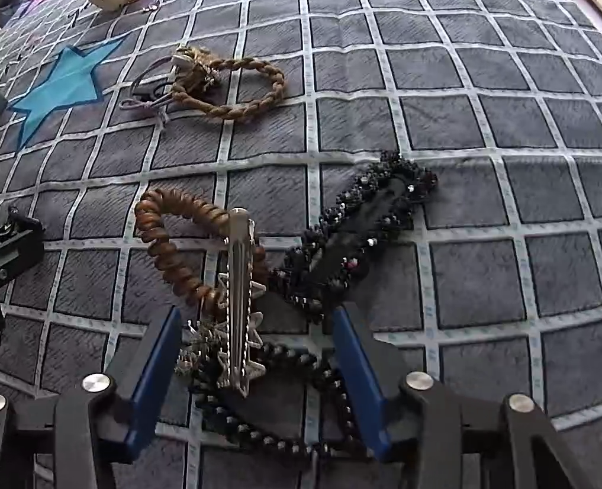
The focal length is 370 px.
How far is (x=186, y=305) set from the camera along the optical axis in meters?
0.14

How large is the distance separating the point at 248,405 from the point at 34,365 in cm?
11.1

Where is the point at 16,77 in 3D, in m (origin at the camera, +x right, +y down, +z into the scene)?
(-0.289, -0.172, 0.261)

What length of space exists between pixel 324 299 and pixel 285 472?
0.06 meters

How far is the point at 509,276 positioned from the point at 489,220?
2.5 cm

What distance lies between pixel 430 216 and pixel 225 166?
9.4 cm

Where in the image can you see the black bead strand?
(265,415)

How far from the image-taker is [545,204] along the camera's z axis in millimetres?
134

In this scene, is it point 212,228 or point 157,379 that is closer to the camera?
point 157,379

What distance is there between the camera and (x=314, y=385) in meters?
0.12

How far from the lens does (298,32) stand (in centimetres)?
19.9

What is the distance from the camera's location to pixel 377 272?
135 mm

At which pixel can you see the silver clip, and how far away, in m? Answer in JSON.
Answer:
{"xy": [239, 302], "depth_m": 0.120}

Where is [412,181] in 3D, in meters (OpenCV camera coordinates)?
(0.046, -0.025, 0.143)

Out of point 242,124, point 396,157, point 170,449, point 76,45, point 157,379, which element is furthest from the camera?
point 76,45

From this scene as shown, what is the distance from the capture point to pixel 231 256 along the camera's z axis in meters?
0.12

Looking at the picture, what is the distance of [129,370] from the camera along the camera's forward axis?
7.9 cm

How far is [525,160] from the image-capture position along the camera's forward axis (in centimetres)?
14.3

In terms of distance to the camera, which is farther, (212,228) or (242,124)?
(242,124)
